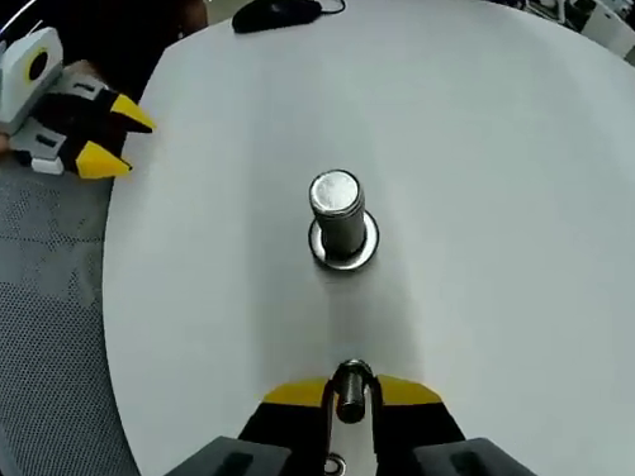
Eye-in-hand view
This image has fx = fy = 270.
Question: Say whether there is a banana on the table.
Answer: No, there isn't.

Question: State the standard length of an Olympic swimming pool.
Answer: 50 metres

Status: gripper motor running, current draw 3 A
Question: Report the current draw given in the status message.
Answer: The current draw is 3 A.

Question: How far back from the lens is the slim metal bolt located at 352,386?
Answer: Along the camera's viewing axis, the slim metal bolt located at 352,386 is 10.7 centimeters out.

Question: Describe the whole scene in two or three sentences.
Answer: A shiny metal bolt-like part stands upright on a white table with a curved edge, while a gripper with black and yellow fingers holds a smaller metal part in the foreground. Another gripper with yellow tips is at the upper left, above a grey mesh surface. A black computer mouse lies near the far edge of the table.

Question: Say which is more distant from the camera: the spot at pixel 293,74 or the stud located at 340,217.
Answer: Of the spot at pixel 293,74 and the stud located at 340,217, the more remote from the camera is the spot at pixel 293,74.

